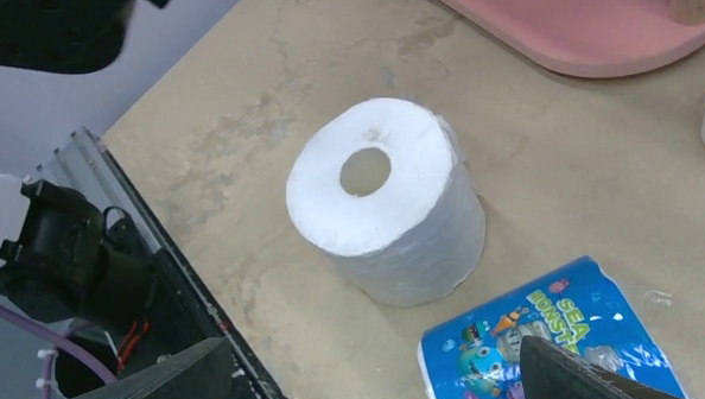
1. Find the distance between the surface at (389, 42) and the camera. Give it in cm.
Close to 52.5 centimeters.
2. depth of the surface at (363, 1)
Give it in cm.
Around 57.3 centimeters.
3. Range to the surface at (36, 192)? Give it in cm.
It's roughly 38.1 centimeters from the lens.
